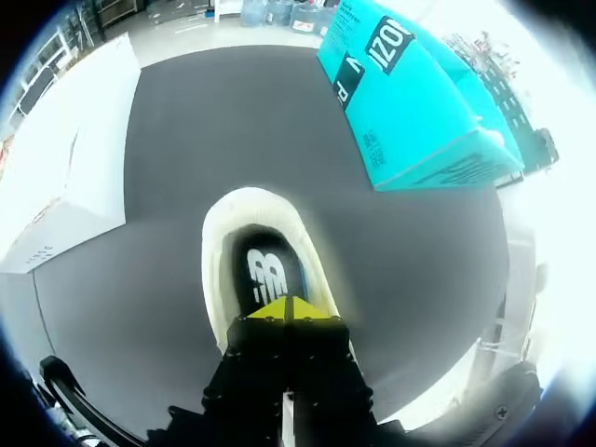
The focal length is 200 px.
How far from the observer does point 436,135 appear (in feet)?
0.382

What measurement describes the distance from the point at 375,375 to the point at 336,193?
0.253 m

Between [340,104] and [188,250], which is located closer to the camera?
[188,250]

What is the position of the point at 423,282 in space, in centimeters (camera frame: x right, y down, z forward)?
(18.8, 8.1, 22.8)

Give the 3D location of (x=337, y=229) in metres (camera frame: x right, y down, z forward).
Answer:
(0.050, 0.004, 0.211)

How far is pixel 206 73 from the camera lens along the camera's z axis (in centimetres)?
21.0

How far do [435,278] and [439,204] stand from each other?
0.121 meters

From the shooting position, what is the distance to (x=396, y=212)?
0.233 meters

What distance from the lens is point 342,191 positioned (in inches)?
8.66

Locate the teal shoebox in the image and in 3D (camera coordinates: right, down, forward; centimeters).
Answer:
[418,103], at (11.2, -10.8, 12.1)

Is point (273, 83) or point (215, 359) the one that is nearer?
point (215, 359)

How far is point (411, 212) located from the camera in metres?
0.239

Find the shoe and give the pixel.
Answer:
[213, 271]

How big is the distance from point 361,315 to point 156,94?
0.411 metres

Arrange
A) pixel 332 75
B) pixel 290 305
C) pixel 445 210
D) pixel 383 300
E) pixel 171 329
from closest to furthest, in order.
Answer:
pixel 290 305 < pixel 171 329 < pixel 383 300 < pixel 332 75 < pixel 445 210

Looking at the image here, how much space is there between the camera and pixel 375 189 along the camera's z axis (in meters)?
0.226

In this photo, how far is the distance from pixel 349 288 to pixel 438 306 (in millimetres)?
182

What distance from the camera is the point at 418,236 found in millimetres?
236

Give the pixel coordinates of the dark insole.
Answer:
[264,273]

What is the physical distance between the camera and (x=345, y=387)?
4.8 cm
